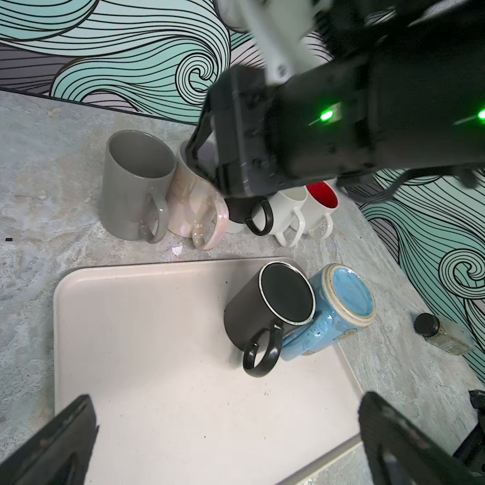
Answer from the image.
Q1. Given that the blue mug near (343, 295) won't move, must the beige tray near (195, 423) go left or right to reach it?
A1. right

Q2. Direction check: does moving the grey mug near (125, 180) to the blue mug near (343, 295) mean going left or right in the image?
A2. right

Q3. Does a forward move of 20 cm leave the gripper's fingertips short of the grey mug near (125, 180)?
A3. yes

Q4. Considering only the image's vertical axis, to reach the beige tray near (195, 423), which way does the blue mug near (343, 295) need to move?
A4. down

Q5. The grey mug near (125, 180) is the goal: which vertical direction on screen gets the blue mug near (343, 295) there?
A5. up

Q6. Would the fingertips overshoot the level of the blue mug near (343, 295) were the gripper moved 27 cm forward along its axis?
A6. yes

